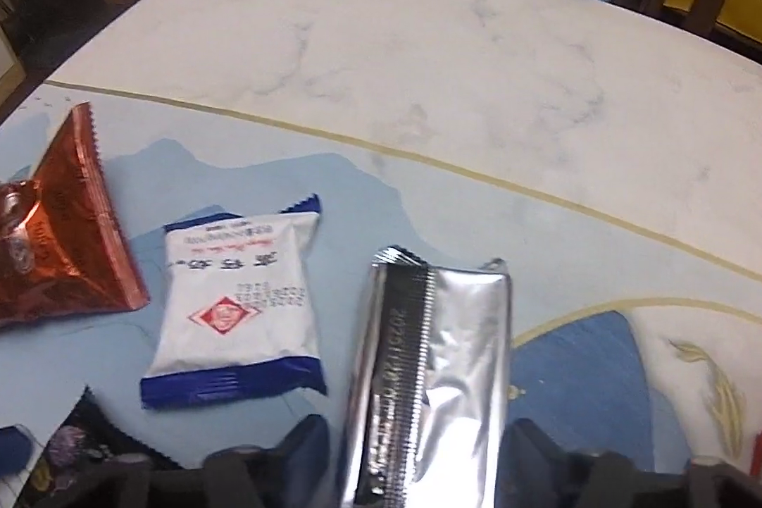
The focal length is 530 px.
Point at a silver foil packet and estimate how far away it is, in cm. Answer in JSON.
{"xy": [425, 423], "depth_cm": 14.9}
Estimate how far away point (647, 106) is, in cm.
24.5
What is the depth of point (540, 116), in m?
0.24
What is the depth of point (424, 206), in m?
0.21
